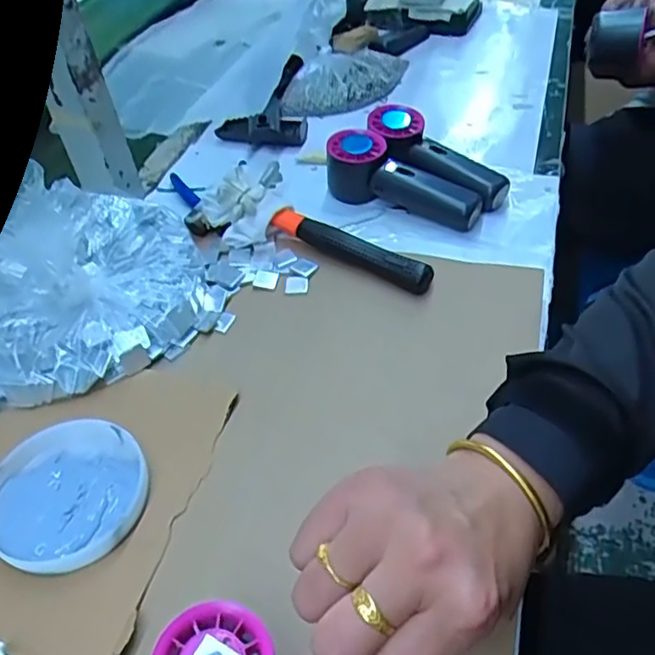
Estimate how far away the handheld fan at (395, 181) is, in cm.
59.2
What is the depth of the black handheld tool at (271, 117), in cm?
75.1
